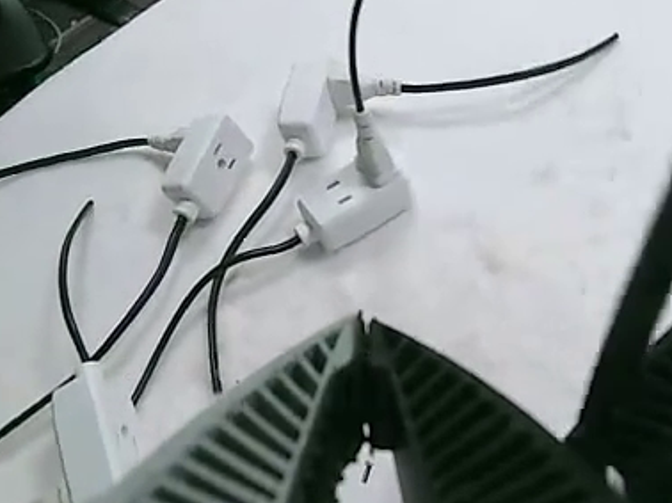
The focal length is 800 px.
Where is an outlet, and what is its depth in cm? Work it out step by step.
Pixel: (210, 162)
Endpoints: (179, 147), (239, 181)
Span in pixels = √((239 − 179)² + (181 − 147)²) = 69 px
True span ≈ 3.4 cm
Distance = focal length × true span ÷ span in pixels = 800 × 3.4 ÷ 69 = 39.4 cm
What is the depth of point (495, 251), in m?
0.357
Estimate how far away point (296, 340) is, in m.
0.347
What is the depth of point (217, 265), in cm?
37.5
